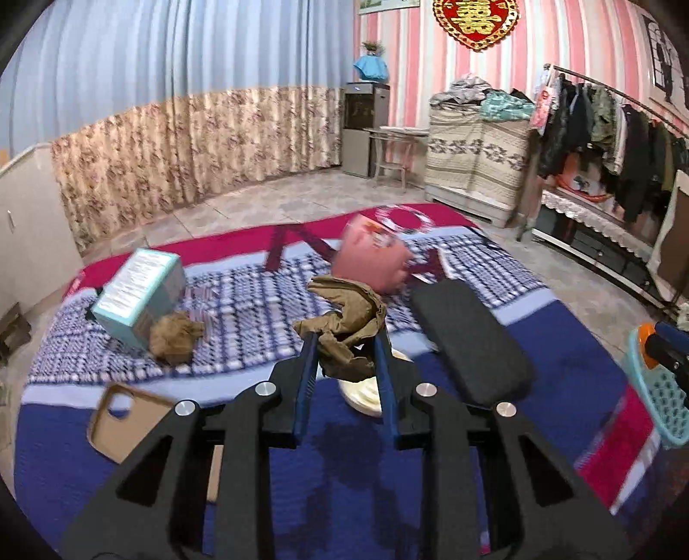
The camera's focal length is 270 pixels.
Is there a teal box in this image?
Yes.
